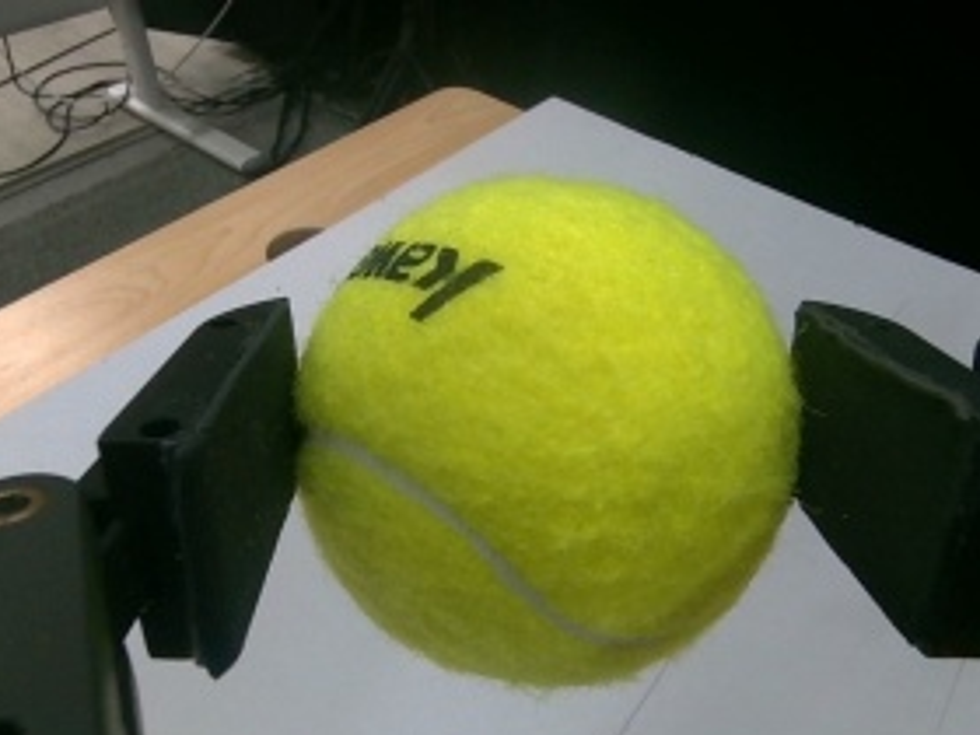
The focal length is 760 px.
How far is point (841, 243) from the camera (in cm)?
49.6
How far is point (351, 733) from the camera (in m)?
0.265
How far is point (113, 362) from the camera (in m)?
0.379
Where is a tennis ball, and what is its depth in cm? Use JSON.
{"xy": [547, 393], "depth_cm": 6.7}
